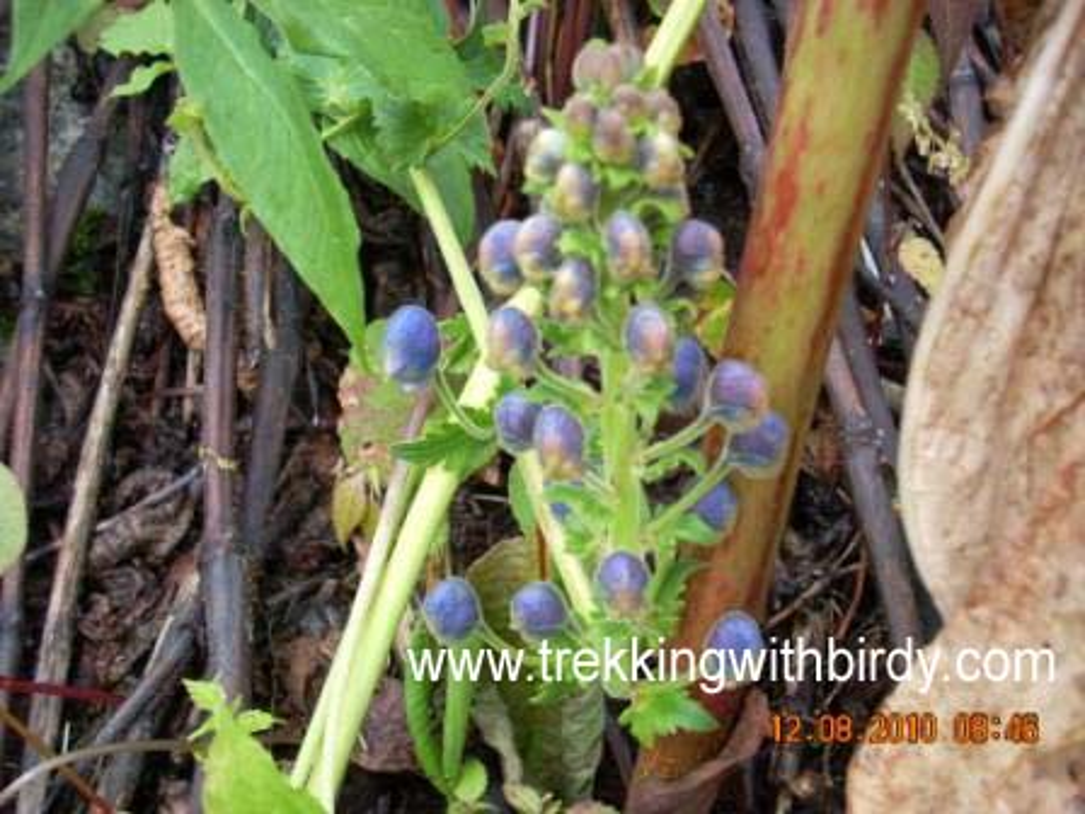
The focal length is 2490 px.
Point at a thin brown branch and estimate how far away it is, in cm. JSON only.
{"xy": [221, 466], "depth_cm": 58.7}
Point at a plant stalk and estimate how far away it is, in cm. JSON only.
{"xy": [451, 255], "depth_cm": 52.6}
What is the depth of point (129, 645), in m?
0.599
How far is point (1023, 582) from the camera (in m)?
0.441
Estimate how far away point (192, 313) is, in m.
0.626
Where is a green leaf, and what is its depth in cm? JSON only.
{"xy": [529, 715], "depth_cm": 54.9}
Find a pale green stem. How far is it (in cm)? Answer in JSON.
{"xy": [359, 614], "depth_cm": 51.5}
